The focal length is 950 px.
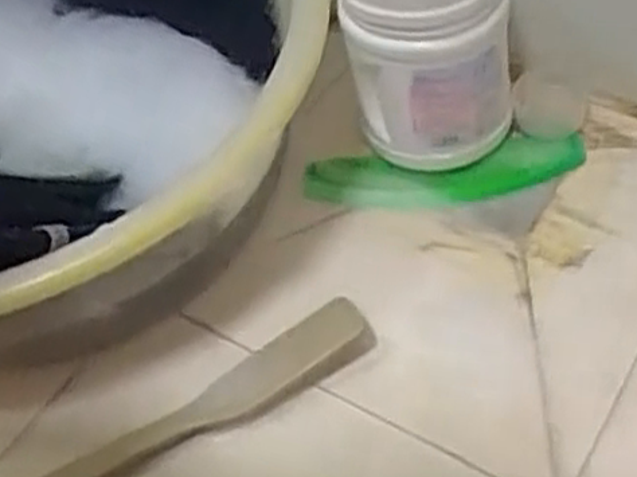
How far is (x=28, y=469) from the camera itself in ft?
1.886

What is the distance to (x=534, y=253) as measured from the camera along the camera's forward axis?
61.8 cm

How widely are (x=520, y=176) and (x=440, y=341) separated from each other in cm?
14.0

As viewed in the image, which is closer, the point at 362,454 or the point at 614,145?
the point at 362,454

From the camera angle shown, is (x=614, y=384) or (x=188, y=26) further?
(x=188, y=26)

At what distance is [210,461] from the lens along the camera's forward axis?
0.566 m

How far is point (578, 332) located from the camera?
0.574m

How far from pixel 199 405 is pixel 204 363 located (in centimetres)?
3.2

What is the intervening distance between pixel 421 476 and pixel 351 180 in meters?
0.225

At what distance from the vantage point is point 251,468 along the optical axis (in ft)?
1.845

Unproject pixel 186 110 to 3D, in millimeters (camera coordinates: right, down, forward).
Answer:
(-88, -86, 644)

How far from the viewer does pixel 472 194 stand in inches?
26.06

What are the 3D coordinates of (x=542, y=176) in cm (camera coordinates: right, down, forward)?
(15.6, -4.3, 65.2)

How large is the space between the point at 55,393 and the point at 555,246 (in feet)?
1.083

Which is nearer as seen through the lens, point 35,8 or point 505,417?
point 505,417

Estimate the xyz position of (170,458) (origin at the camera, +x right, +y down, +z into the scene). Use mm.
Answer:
(-84, 126, 567)

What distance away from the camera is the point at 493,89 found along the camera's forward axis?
631 mm

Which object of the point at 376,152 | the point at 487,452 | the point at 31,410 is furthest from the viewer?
the point at 376,152

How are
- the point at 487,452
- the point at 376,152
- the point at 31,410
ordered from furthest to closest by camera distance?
the point at 376,152 → the point at 31,410 → the point at 487,452

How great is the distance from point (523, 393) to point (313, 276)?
0.159 meters

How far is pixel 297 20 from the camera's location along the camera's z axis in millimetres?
640

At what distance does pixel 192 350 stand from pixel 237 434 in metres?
0.070

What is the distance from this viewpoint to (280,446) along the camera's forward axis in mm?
563
